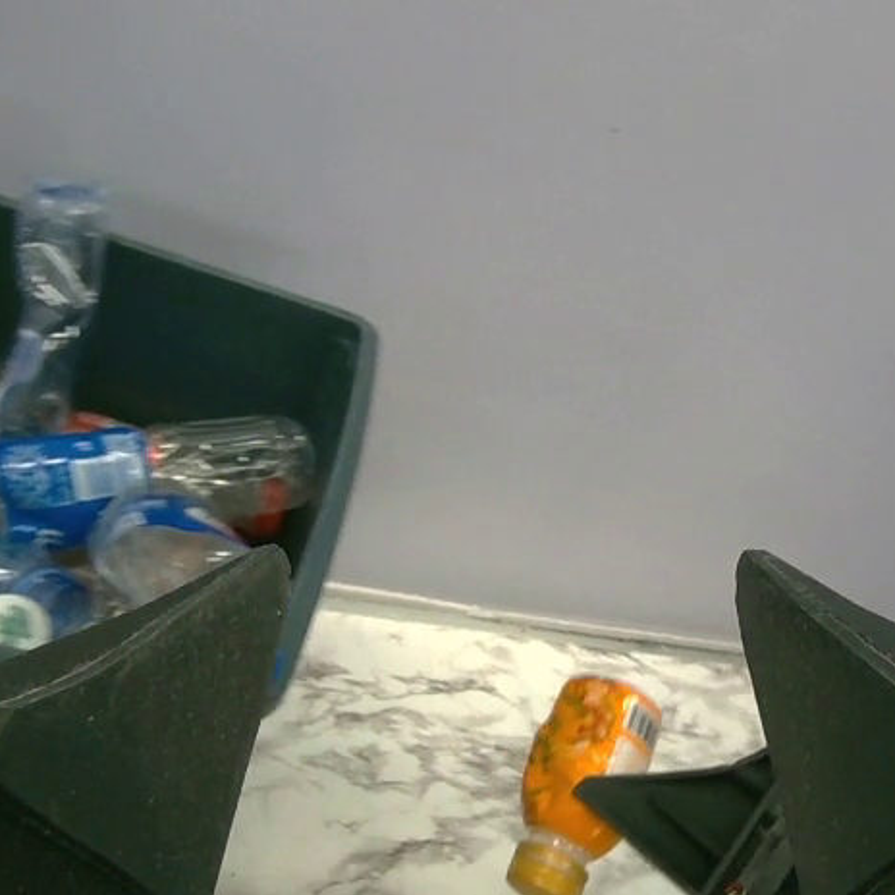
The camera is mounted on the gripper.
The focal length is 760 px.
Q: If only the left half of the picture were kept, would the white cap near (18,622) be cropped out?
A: No
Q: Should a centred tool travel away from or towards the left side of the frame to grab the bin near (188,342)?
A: Towards
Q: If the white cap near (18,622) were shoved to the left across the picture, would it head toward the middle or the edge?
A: The edge
